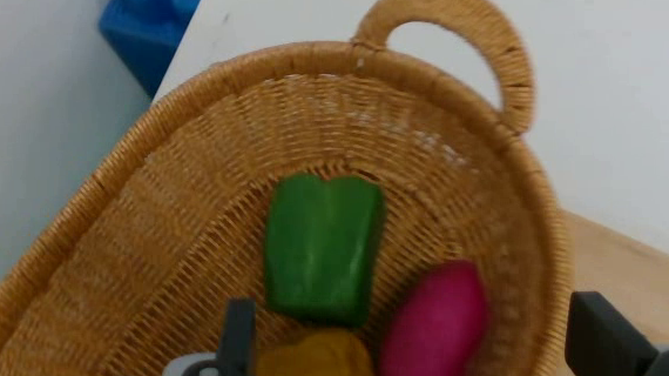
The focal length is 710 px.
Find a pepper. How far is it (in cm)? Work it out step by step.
Location: (322, 246)
Opposite edges: (310, 323), (331, 179)
Apparent size = sqrt((331 - 310)^2 + (323 - 179)^2) = 146 px
True size ≈ 8.0 cm
Distance = focal length * true size / apparent size = 710 * 8.0 / 146 = 38.9 cm
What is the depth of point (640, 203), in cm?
44.1
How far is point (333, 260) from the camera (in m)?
0.374
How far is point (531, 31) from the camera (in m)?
0.497
